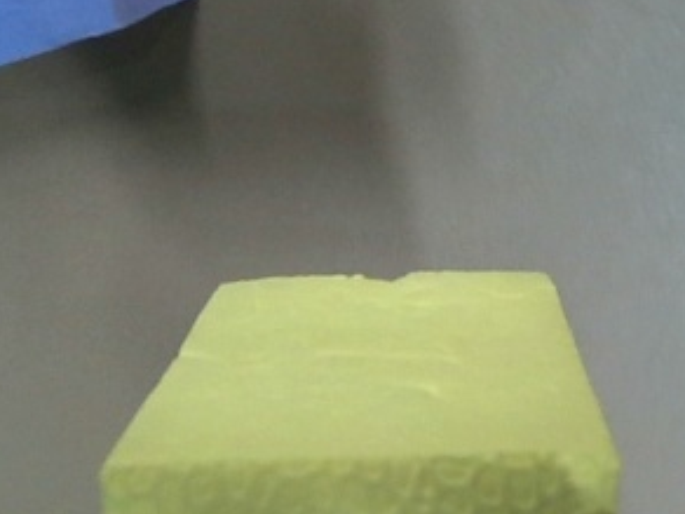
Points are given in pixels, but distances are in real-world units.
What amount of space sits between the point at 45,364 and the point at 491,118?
153 mm

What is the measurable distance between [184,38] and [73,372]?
0.357 feet

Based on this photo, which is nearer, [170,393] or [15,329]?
[170,393]

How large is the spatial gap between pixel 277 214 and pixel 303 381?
13.6 cm

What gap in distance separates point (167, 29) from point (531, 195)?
10.8cm

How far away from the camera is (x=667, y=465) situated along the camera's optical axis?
27.6cm

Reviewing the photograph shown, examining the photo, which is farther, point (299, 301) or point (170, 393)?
point (299, 301)

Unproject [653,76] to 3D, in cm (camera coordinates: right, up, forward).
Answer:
(8.2, 4.7, 22.9)

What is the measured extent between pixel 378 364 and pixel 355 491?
0.086ft

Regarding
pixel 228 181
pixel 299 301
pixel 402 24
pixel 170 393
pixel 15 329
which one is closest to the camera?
pixel 170 393

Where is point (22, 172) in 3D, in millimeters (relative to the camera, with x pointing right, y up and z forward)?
(-89, 24, 264)

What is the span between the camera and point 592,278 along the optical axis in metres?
0.255

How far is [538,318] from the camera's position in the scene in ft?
0.479

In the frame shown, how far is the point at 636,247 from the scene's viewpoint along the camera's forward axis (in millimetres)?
249

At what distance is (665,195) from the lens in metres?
0.242

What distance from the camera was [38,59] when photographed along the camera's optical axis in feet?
0.819

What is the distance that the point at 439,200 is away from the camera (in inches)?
9.90

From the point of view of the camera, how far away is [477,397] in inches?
4.71

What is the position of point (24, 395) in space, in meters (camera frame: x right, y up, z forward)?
(-0.095, -0.041, 0.293)

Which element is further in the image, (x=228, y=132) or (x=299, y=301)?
(x=228, y=132)

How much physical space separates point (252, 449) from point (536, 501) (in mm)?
33

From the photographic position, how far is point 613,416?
0.891ft

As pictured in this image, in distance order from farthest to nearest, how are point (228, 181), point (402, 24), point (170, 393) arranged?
point (228, 181)
point (402, 24)
point (170, 393)
